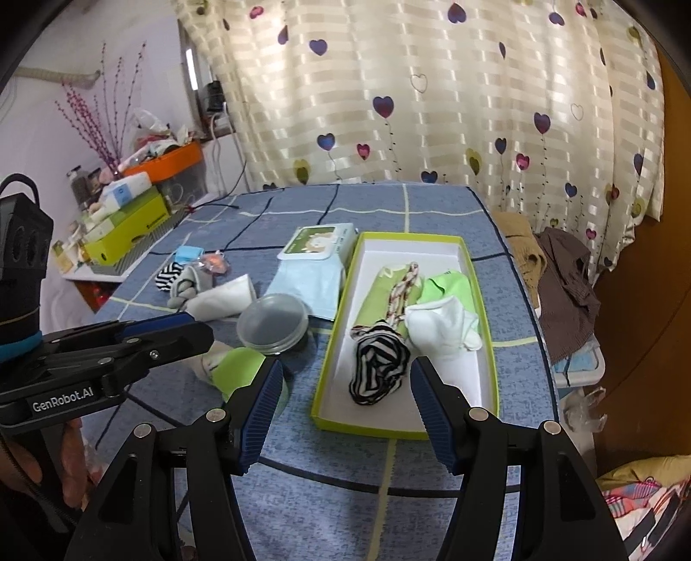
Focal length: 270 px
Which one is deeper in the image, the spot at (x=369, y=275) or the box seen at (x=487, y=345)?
The spot at (x=369, y=275).
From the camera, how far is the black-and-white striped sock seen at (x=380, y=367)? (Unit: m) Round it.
Approx. 0.23 m.
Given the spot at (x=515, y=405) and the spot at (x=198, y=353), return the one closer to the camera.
The spot at (x=198, y=353).
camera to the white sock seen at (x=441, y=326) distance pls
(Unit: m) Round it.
Approx. 0.23 m.
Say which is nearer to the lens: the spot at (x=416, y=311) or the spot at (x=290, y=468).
The spot at (x=290, y=468).
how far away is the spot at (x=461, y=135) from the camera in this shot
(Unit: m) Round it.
Approx. 0.57 m.
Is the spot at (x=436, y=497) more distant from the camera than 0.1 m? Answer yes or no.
Yes.
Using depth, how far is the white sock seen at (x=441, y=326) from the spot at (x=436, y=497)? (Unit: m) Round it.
Approx. 0.15 m.
